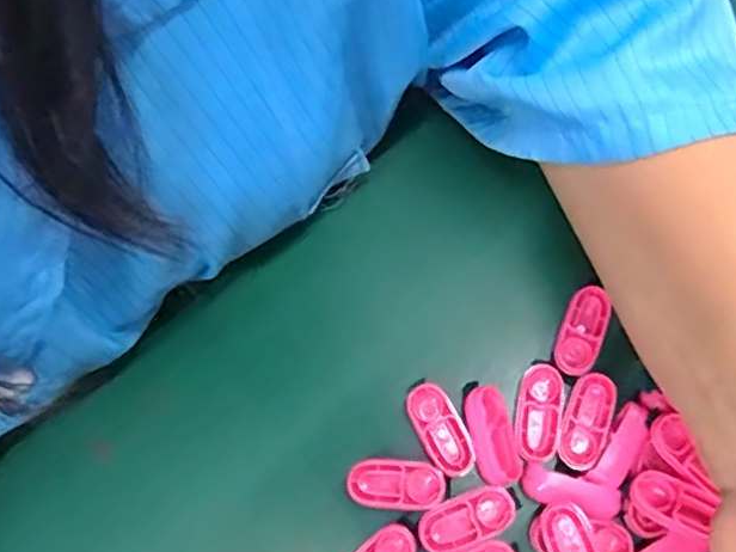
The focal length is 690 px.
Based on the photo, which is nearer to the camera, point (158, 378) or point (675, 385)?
point (675, 385)

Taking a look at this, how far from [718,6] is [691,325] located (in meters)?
0.10

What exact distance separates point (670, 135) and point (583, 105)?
26 millimetres

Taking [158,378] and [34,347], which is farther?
[158,378]

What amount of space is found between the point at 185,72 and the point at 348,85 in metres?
0.05

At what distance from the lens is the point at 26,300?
206 millimetres

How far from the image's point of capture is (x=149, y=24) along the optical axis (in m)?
0.18

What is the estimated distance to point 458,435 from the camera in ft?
0.83

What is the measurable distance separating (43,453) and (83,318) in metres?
0.11

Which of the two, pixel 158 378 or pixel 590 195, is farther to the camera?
pixel 158 378

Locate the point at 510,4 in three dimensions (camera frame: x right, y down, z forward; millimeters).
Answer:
(50, -96, 232)

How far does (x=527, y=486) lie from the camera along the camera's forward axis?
0.25 m

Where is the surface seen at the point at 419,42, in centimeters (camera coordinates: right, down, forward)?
(1.8, -7.9, 22.6)

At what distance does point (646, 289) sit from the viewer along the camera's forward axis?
199 mm

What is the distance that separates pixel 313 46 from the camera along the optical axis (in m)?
0.20

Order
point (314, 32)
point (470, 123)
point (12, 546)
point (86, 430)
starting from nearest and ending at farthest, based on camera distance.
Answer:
point (314, 32)
point (470, 123)
point (12, 546)
point (86, 430)

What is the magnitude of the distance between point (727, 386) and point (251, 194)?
15.0 centimetres

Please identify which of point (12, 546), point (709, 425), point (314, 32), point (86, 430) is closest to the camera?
point (709, 425)

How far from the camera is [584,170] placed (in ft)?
0.72

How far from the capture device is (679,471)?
23.3 centimetres

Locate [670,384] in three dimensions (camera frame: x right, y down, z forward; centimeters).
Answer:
(8.5, 3.0, 19.1)

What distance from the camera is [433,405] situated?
10.17 inches

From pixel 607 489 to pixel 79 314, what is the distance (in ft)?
0.61
